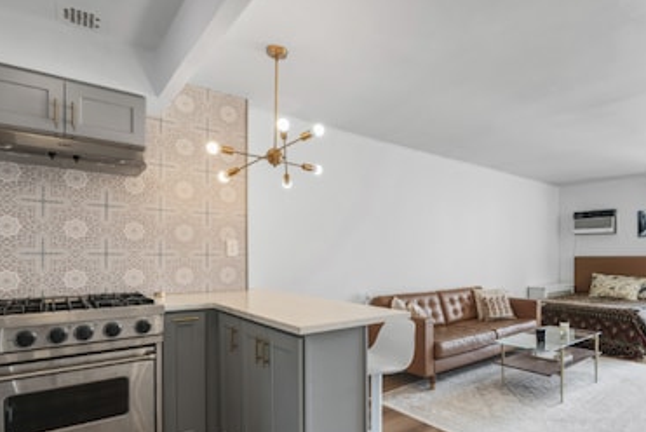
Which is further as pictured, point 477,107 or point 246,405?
point 477,107

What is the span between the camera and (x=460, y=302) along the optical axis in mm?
4689

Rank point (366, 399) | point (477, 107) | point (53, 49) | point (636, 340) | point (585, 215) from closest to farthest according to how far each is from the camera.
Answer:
point (366, 399)
point (53, 49)
point (477, 107)
point (636, 340)
point (585, 215)

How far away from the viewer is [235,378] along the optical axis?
225 cm

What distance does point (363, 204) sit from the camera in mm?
4329

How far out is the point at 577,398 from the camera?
2.93m

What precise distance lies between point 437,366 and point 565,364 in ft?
3.72

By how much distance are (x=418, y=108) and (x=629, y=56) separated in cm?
159

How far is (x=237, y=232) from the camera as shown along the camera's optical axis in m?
3.41

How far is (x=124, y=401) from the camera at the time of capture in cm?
222

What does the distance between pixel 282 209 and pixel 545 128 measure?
9.02 ft

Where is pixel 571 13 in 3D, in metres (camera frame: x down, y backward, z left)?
(-1.07, -2.03, -1.34)

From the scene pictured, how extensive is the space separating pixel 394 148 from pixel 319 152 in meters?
1.06

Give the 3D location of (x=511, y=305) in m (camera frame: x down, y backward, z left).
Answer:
(1.20, -4.81, -2.52)

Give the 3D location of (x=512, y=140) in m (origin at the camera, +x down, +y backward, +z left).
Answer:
(-0.84, -4.27, -2.18)

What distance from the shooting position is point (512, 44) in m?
2.38

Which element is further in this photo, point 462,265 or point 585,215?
point 585,215

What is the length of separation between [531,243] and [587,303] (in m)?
1.61

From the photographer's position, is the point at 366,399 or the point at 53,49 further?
the point at 53,49

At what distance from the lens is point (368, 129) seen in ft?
13.7

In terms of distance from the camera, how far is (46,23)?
8.85ft

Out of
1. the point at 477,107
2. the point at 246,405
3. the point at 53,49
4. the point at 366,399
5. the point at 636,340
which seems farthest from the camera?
the point at 636,340

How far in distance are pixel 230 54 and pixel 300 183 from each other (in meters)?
1.38
